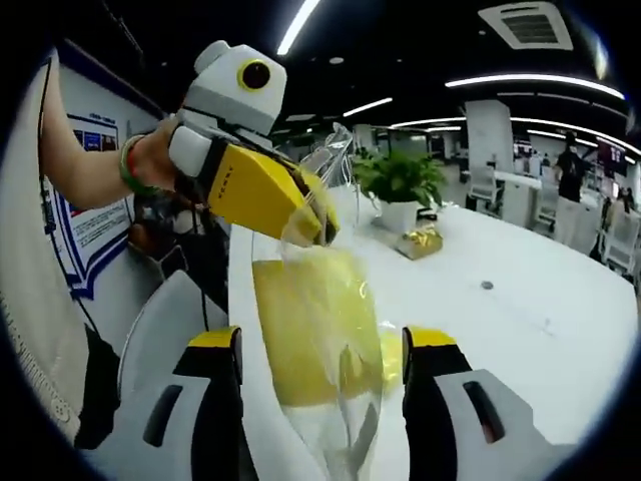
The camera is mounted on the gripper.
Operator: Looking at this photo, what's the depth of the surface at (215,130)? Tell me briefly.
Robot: The surface at (215,130) appears at a camera distance of 10 centimetres.
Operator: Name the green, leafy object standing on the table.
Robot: A potted plant
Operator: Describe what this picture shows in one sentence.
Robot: In an office, a person holds a white and yellow gripper device over a white table with a clear plastic bag, a yellow sheet-like item and a potted plant on it, while the camera's own gripper jaws show at the bottom.
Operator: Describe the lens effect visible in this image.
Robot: Fisheye distortion with dark corners
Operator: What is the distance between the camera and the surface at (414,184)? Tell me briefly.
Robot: In this image, the depth of the surface at (414,184) is roughly 68 centimetres.
